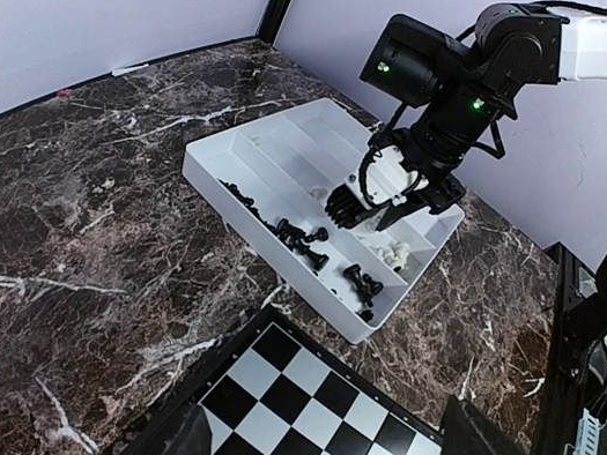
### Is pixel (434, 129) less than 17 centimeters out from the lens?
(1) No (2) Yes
1

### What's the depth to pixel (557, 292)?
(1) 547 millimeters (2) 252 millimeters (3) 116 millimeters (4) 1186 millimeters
1

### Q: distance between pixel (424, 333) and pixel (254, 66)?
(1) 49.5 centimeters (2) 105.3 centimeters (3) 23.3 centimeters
1

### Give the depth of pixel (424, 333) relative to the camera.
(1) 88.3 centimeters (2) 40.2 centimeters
2

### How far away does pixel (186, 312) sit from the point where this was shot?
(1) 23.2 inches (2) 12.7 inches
2

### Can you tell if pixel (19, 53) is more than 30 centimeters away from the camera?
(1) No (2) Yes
2

